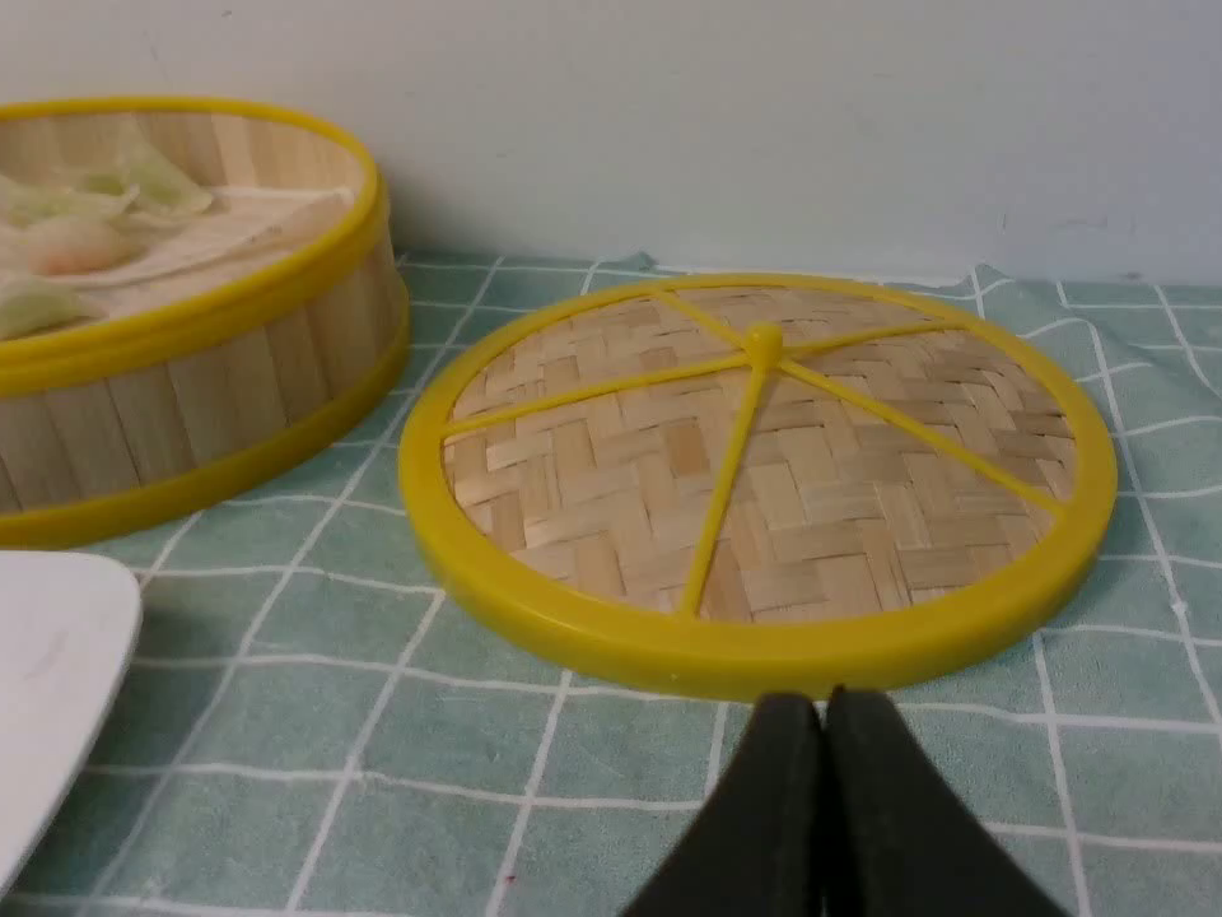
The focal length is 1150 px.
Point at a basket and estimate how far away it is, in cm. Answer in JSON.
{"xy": [758, 475], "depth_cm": 35.3}
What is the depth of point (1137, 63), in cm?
47.5
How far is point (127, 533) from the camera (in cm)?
36.3
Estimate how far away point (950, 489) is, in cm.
35.2
